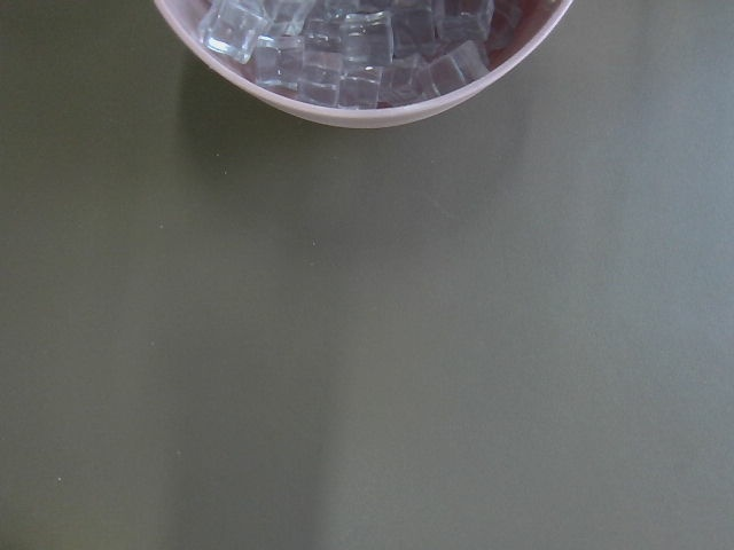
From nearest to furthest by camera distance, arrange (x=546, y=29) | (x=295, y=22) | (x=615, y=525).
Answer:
(x=546, y=29) → (x=295, y=22) → (x=615, y=525)

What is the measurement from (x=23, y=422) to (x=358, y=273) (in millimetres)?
216

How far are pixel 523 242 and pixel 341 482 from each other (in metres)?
0.175

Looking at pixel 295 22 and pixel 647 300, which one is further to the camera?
pixel 647 300

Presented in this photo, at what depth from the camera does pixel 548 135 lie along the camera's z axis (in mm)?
311

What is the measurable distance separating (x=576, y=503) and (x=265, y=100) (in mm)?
273

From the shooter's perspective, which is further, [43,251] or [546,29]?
[43,251]

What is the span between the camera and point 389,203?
0.311 m

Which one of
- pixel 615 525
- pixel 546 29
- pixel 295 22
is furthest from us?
pixel 615 525

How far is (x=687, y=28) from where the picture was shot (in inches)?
12.27

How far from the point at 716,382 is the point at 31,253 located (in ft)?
1.335

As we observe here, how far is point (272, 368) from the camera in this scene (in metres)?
0.309

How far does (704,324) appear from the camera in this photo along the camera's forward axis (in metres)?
0.305

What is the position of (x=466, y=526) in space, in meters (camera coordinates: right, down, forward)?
(0.056, 0.145, 0.304)

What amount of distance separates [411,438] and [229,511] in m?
0.113

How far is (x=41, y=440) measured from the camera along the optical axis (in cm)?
31.0

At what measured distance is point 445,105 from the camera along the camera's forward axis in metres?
0.222

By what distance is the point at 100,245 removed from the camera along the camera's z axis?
0.314 metres

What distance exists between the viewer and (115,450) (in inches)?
12.18

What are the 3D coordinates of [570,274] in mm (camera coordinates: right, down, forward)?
(117, 1, 308)

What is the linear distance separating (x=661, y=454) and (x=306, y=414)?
205 millimetres

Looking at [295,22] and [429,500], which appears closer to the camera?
[295,22]

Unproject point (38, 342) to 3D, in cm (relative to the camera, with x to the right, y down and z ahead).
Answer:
(-19.5, 4.1, 31.3)
